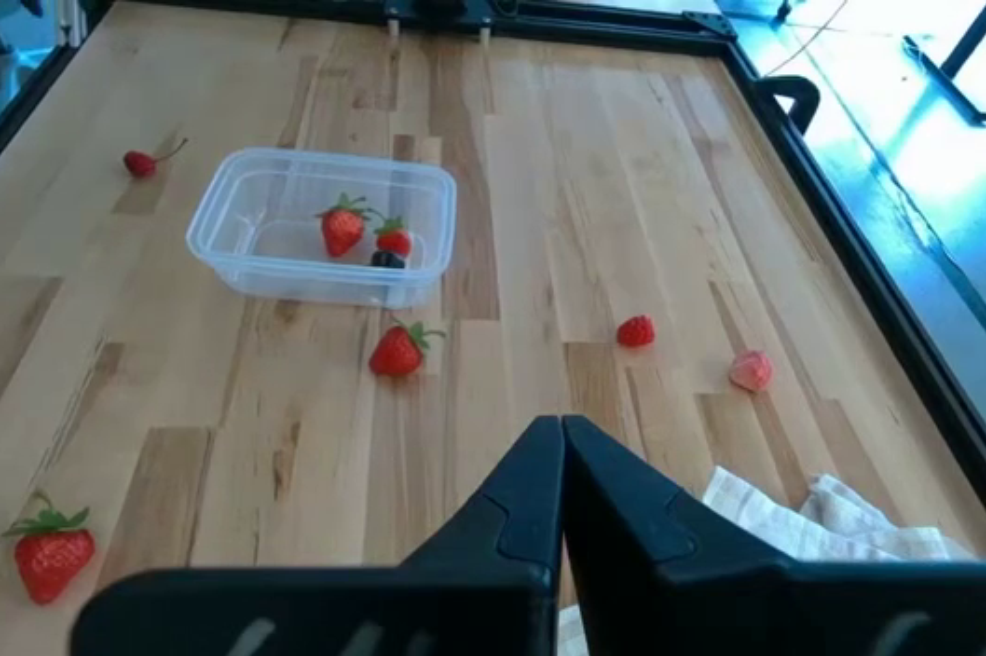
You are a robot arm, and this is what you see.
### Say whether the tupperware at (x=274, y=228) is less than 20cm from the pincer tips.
Nope

